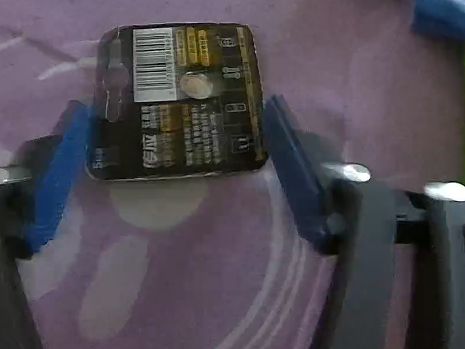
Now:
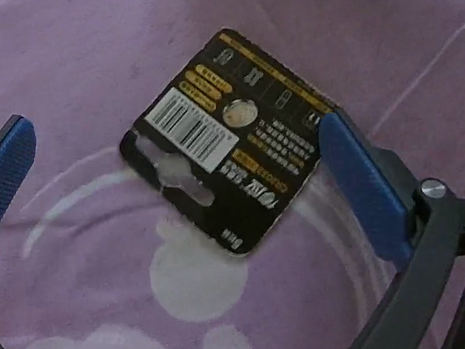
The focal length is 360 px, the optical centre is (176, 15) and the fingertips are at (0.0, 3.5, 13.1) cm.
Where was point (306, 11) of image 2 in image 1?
[381, 60]
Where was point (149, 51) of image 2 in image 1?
[249, 6]
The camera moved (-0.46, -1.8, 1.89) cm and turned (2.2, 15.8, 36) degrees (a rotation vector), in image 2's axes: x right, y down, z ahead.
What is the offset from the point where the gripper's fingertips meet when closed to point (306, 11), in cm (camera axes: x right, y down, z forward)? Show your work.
In image 1: (381, 60)
Lens distortion: too large to triangulate
Estimated depth ~ 13.1 cm
Right of the camera ~ 4.9 cm
Down from the camera ~ -0.2 cm
Offset = (right, down, depth) - fingertips = (4.9, -0.2, 13.1) - (0.0, 3.5, 13.1) = (4.9, -3.7, 0.0) cm
Between the fingers? no
